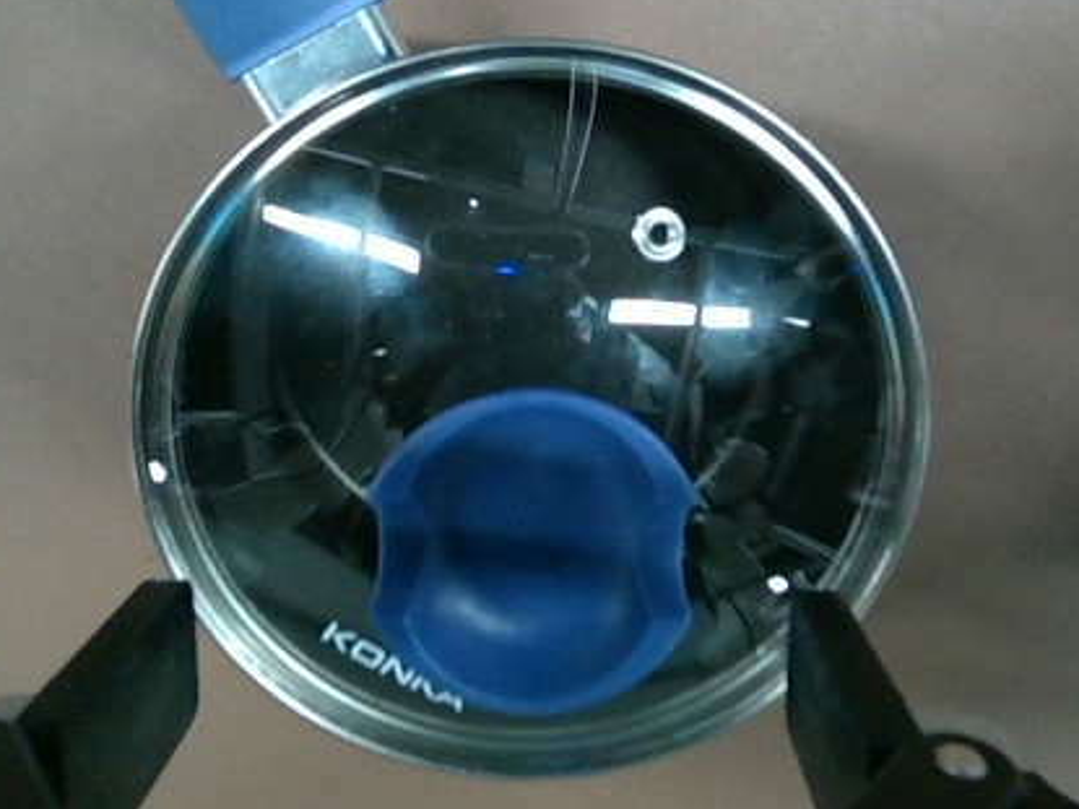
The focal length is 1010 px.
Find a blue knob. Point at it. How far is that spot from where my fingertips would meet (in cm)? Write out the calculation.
Where the fingertips would meet: at (493, 647), depth ≈ 16.4 cm
Blue knob: at (531, 547), depth ≈ 18.0 cm
Ahead = object depth - fingertip depth = 18.0 - 16.4 = 1.6 cm
Right of the fingertips ≈ 0.6 cm
Down from the fingertips ≈ -1.2 cm
Total distance = √(ahead² + right² + down²) = √(1.6² + 0.6² + (-1.2)²) = 2.1 cm
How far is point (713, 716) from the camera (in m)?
0.234
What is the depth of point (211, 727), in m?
0.331
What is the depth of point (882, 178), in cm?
29.2
